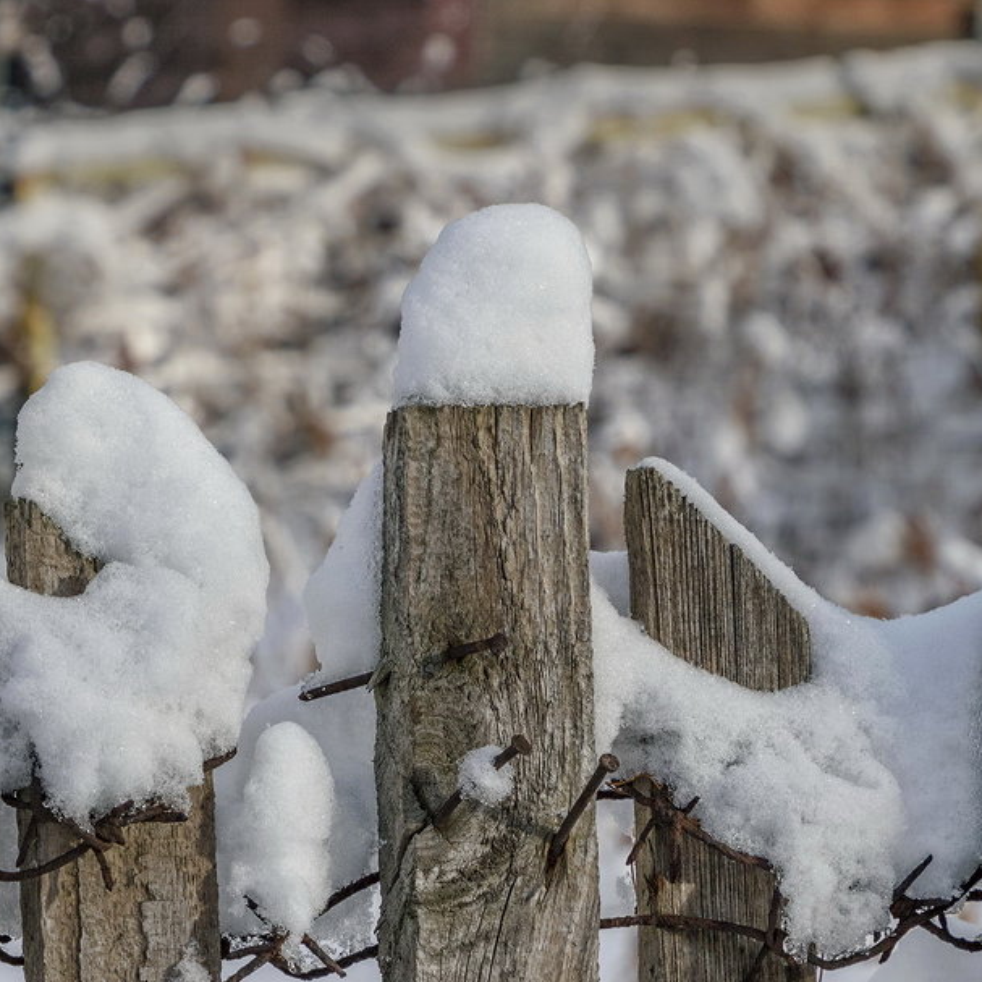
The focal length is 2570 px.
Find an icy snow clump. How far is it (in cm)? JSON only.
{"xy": [133, 617], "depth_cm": 58.8}
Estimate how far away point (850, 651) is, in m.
0.627
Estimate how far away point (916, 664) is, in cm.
63.4
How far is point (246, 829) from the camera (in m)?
0.599
